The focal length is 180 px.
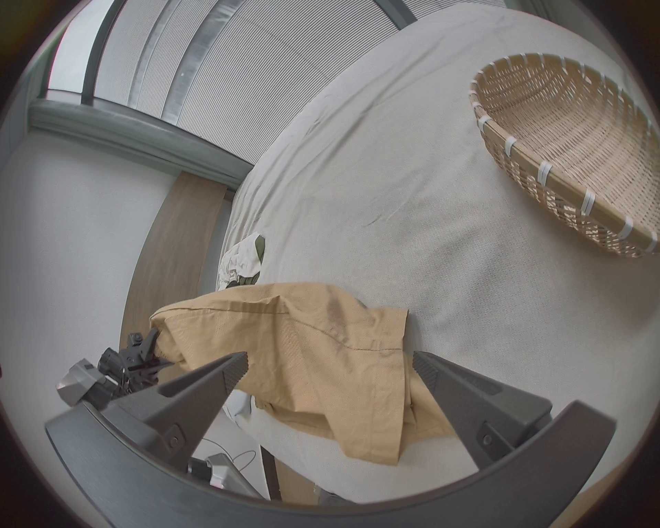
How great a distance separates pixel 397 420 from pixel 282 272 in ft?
1.24

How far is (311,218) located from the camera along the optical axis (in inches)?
15.36

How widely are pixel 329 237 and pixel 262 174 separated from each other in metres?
0.75

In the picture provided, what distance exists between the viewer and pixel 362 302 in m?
0.25

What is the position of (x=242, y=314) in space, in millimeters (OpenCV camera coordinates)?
(-115, 65, 219)

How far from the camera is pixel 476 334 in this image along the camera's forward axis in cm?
13.5

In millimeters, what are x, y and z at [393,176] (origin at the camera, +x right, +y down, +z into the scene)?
(100, -140, 256)

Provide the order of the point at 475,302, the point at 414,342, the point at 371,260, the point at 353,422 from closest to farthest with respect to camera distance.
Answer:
the point at 353,422, the point at 475,302, the point at 414,342, the point at 371,260

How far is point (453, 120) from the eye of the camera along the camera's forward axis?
0.19 meters

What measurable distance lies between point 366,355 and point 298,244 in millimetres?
304

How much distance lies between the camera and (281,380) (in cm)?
20.0

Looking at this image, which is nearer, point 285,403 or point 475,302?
point 475,302

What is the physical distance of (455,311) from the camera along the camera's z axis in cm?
15.6

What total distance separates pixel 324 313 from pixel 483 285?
6.61 inches

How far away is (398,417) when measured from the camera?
10.3cm

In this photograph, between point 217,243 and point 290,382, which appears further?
point 217,243

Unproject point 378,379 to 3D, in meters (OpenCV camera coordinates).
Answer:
(0.039, 0.091, 0.124)

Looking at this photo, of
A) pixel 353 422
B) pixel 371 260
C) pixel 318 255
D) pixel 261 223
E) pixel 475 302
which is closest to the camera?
pixel 353 422

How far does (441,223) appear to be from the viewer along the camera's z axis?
0.615ft

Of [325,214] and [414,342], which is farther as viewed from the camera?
[325,214]

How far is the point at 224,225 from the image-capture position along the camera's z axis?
1.21 m

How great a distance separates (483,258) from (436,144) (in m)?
0.18

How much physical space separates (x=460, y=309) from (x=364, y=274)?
0.441 feet
